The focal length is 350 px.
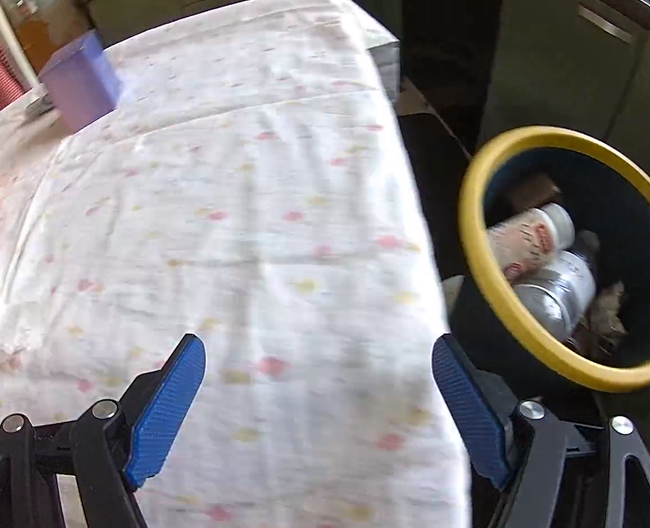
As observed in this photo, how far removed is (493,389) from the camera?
80mm

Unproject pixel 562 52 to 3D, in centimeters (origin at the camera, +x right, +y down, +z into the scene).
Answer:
(47.5, -41.0, 47.3)

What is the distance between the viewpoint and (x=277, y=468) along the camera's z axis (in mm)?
112

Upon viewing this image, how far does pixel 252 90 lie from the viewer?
0.789ft

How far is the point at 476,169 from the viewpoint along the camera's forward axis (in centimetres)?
23.6

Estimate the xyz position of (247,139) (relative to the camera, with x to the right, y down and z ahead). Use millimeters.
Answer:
(-49, -79, 208)

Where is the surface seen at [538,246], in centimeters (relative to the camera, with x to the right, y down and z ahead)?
(16.9, -1.3, 23.9)

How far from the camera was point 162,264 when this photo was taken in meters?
0.164

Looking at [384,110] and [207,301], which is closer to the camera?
[207,301]

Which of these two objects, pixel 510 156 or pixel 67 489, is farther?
pixel 510 156

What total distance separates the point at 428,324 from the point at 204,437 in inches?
3.94

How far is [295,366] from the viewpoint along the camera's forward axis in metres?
0.132

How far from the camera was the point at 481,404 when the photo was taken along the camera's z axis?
77mm

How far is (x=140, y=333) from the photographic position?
0.145 m

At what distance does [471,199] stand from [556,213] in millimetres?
96

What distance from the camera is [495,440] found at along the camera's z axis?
6.7 cm

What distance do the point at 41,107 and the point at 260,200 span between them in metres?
0.396

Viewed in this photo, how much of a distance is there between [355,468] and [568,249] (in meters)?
0.288

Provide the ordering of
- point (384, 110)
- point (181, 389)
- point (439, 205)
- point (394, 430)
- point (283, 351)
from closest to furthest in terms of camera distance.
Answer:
point (181, 389), point (394, 430), point (283, 351), point (384, 110), point (439, 205)

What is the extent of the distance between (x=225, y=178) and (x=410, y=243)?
0.109 m

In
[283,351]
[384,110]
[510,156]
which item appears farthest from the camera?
[510,156]

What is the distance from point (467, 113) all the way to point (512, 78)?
0.295 meters
